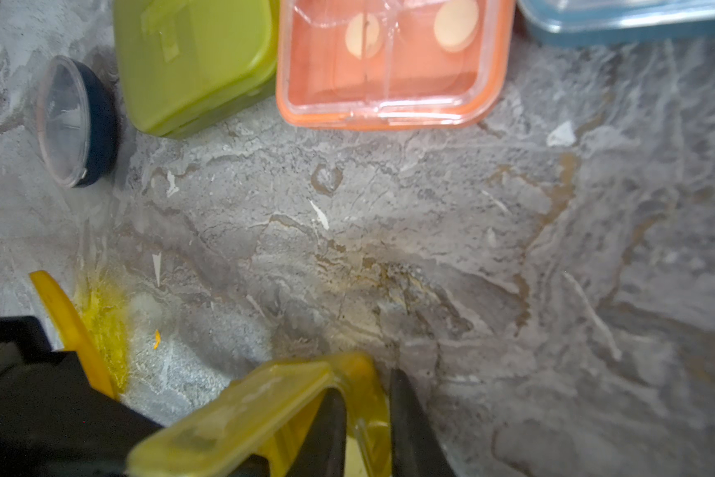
Which way, right or left, should the raised cross at (x=167, y=19) be pushed, as seen from the camera, to bring it to the middle of the picture?

Right

Pushing it toward the image centre, which direction does the raised cross at (x=167, y=19) go: left or right?

Right

